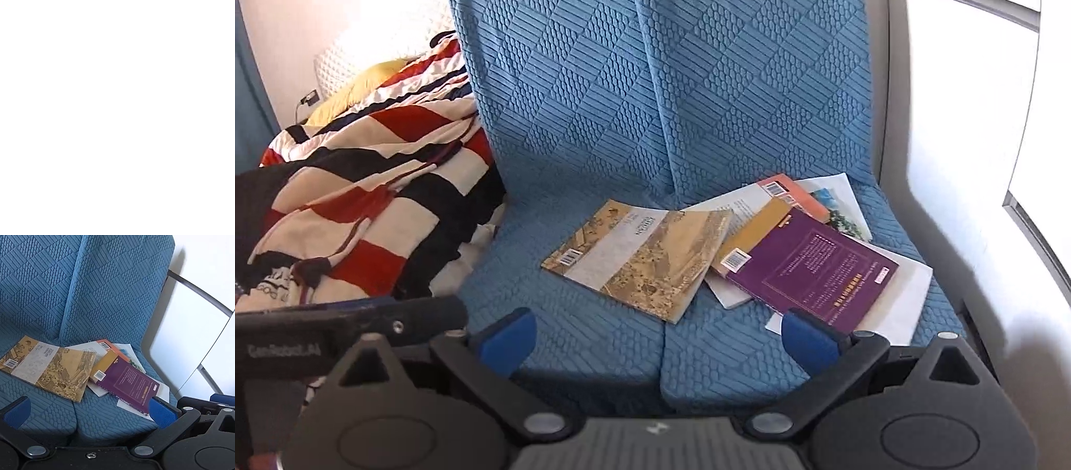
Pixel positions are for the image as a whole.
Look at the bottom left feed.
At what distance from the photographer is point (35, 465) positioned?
4.8 cm

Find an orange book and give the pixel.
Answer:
(111,348)

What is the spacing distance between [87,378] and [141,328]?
1.174ft

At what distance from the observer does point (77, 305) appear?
582mm

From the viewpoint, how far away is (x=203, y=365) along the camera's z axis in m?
0.64

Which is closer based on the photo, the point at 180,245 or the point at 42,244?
the point at 42,244

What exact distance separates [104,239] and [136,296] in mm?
249

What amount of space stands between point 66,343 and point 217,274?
24.68 inches

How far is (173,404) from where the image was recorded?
598mm

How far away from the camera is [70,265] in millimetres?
522

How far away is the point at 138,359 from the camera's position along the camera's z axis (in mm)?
746

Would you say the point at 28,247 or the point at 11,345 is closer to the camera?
the point at 28,247

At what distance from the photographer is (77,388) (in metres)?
0.48

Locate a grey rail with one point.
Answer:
(199, 292)

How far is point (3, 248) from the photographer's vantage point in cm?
41.1

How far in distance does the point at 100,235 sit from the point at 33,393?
0.50 meters

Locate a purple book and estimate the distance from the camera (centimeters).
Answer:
(128, 382), 57.4 centimeters

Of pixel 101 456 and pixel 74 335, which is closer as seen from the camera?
pixel 101 456

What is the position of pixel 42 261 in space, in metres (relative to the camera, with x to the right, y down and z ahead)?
(-0.225, -0.287, 0.486)

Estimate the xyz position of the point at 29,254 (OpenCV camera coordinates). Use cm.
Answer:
(-26.1, -30.6, 45.7)
